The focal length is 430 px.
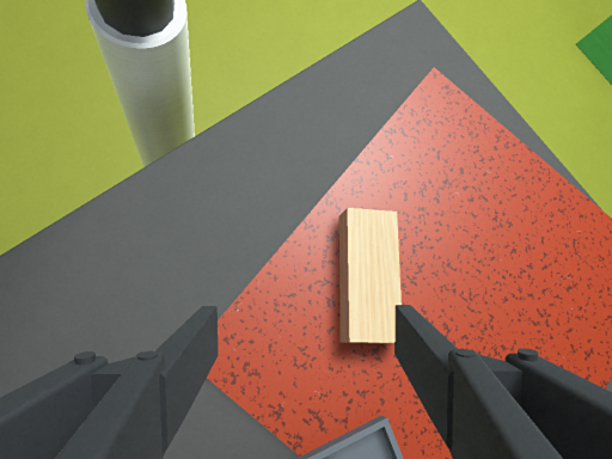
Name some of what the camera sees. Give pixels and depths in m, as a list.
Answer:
- block (368, 275): 0.376 m

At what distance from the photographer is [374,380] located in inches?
14.99

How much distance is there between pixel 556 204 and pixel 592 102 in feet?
4.161

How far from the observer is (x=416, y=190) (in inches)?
17.27

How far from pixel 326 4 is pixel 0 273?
4.108 ft

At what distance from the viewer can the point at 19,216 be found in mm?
971

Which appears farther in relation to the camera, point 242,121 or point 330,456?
point 242,121

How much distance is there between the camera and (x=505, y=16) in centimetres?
146.3

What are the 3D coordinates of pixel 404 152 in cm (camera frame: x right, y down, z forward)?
(10.3, -8.1, 44.7)

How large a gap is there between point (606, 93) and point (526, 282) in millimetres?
1419

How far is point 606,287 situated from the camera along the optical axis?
1.510 feet

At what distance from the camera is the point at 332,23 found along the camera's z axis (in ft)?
4.257

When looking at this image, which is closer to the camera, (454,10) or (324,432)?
(324,432)

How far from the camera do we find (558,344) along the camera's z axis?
430mm

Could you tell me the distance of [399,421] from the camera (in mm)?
377

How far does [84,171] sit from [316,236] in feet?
2.760

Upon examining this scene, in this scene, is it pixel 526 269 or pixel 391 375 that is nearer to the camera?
pixel 391 375

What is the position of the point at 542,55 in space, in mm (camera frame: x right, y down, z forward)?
(806, -594, 1455)
